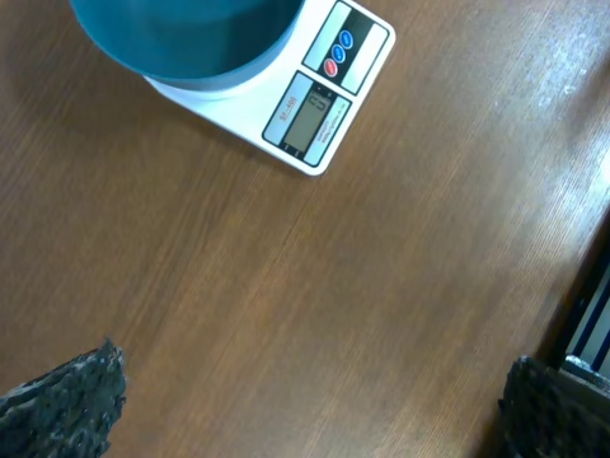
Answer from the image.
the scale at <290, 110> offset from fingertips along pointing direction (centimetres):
29.6
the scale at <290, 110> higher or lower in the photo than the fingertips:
higher
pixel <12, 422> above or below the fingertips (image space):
below
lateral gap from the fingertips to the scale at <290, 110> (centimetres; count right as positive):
-2.7
